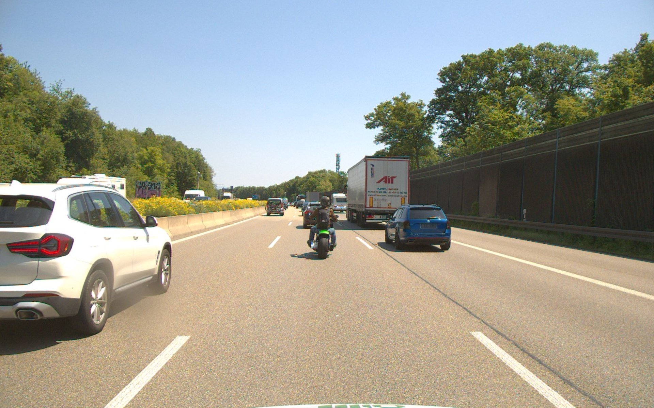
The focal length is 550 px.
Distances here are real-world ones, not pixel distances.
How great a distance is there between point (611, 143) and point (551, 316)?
16.8 m

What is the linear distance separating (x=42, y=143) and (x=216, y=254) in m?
61.0

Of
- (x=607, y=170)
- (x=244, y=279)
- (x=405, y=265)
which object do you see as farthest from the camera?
(x=607, y=170)

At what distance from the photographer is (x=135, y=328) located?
6.67m

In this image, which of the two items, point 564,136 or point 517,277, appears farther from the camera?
point 564,136

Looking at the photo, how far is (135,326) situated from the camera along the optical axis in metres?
6.75

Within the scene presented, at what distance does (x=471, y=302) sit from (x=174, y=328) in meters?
4.56

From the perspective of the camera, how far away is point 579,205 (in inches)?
958

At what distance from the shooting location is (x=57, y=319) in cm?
527

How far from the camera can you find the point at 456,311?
787 cm

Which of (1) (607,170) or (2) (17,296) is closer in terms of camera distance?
(2) (17,296)

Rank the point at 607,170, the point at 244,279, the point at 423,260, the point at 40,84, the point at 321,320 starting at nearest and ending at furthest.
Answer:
the point at 321,320
the point at 244,279
the point at 423,260
the point at 607,170
the point at 40,84

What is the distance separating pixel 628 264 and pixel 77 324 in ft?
44.9

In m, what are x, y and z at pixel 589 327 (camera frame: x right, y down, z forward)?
(3.26, 1.53, 6.97)

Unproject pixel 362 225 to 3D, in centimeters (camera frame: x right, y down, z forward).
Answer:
(186, 147, 3375)

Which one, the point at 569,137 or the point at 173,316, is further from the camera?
the point at 569,137

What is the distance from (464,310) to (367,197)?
23.2 metres

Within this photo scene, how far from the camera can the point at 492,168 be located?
36.3 m

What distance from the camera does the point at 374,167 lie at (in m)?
31.0

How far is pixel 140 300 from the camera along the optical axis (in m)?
8.16

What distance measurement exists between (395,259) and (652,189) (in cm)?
1049

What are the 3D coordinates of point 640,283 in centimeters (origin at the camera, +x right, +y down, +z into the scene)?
(615, 157, 1099)

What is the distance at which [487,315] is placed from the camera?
756 centimetres
